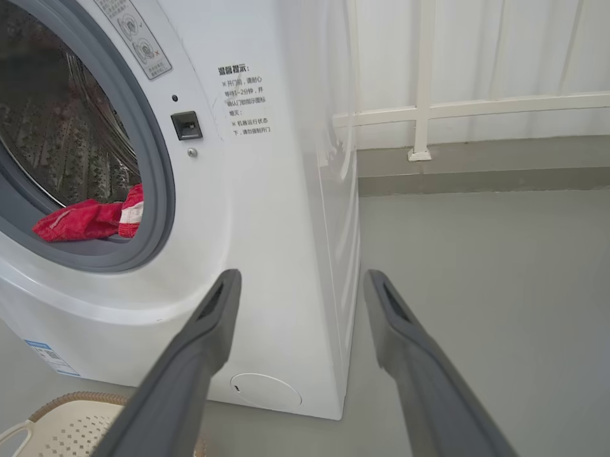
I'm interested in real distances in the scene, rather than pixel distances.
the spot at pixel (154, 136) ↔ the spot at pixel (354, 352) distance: 47.3 centimeters
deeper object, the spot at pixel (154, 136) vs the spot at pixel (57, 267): the spot at pixel (57, 267)
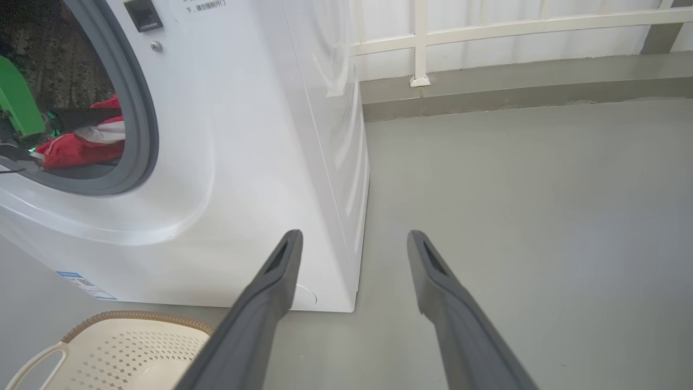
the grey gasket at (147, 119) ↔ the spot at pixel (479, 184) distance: 63.8 centimeters
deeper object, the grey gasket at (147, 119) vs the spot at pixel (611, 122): the spot at pixel (611, 122)
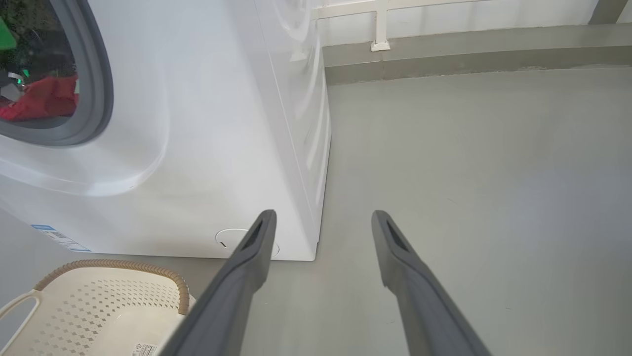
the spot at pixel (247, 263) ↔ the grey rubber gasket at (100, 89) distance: 27.7 centimeters
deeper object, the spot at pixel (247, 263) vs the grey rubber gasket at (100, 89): the grey rubber gasket at (100, 89)
